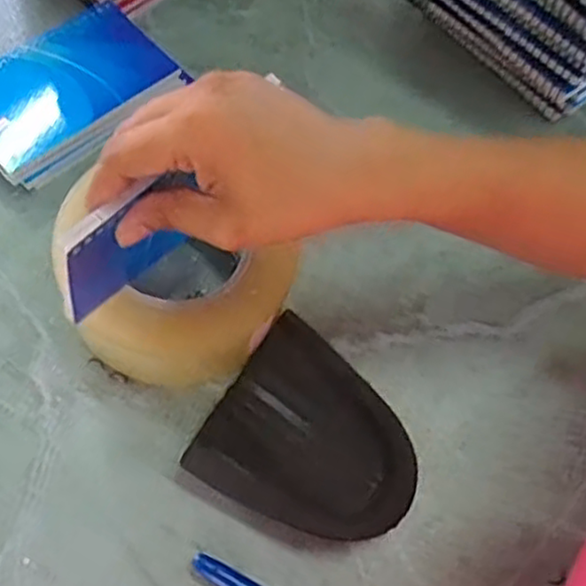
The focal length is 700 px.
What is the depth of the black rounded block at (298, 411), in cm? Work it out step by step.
Edge pixels: (232, 384), (408, 510)
Real size ≈ 11.3 cm
Apparent size = √((408 − 232)² + (510 − 384)²) = 216 px
Distance = focal length × real size ÷ apparent size = 700 × 11.3 ÷ 216 = 36.6 cm
